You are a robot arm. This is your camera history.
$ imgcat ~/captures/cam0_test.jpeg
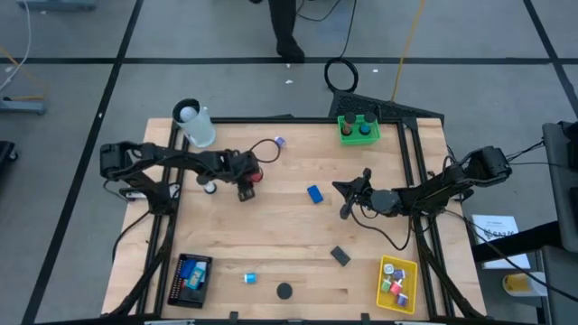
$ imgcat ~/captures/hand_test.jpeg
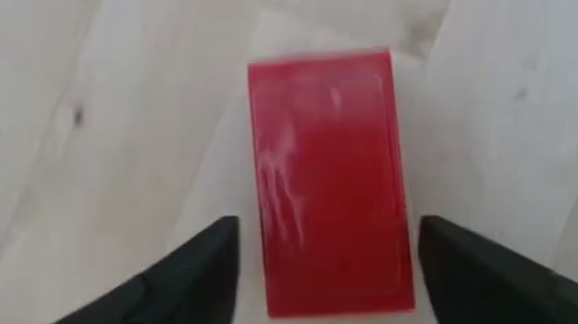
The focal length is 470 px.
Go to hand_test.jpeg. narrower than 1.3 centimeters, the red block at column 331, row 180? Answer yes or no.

No

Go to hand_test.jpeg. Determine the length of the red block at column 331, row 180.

5.3 centimeters

